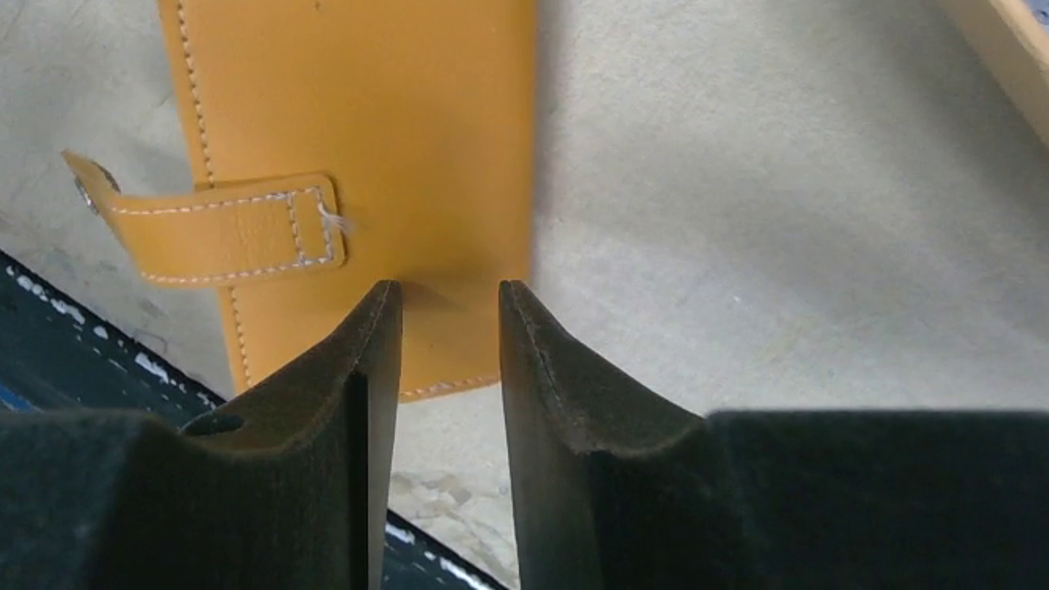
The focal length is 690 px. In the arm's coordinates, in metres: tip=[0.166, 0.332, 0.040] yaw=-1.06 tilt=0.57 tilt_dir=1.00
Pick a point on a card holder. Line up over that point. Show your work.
Card holder: at (353, 46)
Spot straight below the gripper: (461, 273)
Gap right in the picture: about -0.018 m
Gap up in the picture: about 0.052 m
Picture right, in the arm's axes = (cos(yaw), sin(yaw)) = (cos(-1.06), sin(-1.06)) = (0.489, -0.872)
Picture up, in the arm's axes = (-sin(yaw), cos(yaw)) = (0.872, 0.489)
Move = gap right * picture right + gap up * picture up = -0.018 * (0.489, -0.872) + 0.052 * (0.872, 0.489) = (0.037, 0.041) m
Target = tip + move = (0.166, 0.332) + (0.037, 0.041) = (0.203, 0.373) m
Distance to move = sqrt(0.037^2 + 0.041^2) = 0.055 m
Already lined up (within 0.02 m)? 0.055 >= 0.02, so no
